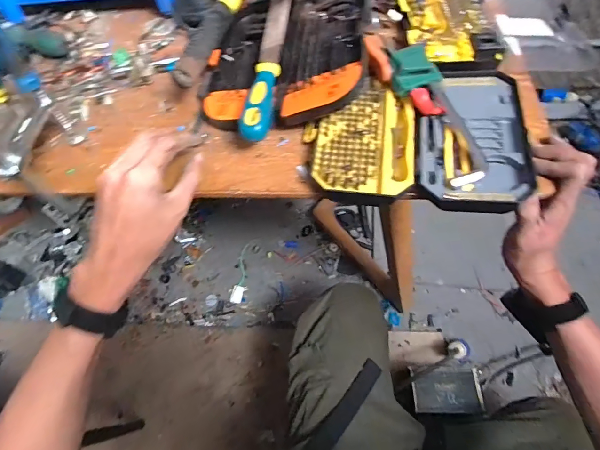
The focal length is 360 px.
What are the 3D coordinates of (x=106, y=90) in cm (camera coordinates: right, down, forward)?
(-26.3, -18.4, 48.7)

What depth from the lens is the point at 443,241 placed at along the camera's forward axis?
1055 millimetres

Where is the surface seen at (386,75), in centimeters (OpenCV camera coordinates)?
(9.8, -16.9, 40.4)

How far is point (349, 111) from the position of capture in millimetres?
418

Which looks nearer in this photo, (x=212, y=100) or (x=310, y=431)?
(x=212, y=100)

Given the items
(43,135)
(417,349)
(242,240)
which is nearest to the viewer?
(43,135)

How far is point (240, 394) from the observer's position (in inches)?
37.06

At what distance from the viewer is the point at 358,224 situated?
119.4cm

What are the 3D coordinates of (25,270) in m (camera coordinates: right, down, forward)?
(-0.900, 0.150, 1.172)

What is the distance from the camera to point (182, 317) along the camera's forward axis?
1.07 metres

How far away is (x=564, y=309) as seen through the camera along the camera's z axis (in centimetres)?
39.4

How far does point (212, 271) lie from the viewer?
3.749 ft

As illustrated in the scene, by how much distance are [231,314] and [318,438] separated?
0.57 m

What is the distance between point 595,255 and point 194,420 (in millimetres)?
1266

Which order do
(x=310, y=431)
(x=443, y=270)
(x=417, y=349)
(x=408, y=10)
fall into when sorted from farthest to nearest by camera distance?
(x=443, y=270) > (x=417, y=349) > (x=310, y=431) > (x=408, y=10)

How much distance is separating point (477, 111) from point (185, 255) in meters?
0.98

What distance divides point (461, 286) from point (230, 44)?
3.007 ft

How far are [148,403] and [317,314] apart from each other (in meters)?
0.56

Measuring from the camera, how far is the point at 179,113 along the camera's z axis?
1.525 ft

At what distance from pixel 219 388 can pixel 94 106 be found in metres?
0.74

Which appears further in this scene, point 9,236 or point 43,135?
point 9,236

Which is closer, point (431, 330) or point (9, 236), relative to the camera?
point (431, 330)

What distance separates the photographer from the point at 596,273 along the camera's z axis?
1127mm
